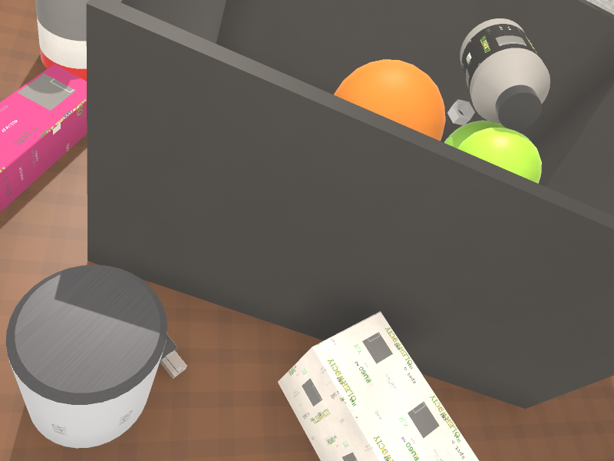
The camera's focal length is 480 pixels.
Input: what depth is the nut at (464, 109) at
(in cm) Answer in JSON.
Output: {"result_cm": 44.3}
Input: Report the depth value at the can at (86, 353). (in cm) Answer in JSON.
Output: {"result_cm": 23.2}
Input: Which of point (423, 253) or the bottle at (504, 74) is the shorter distance from the camera? Answer in JSON.
Output: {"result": "point (423, 253)"}
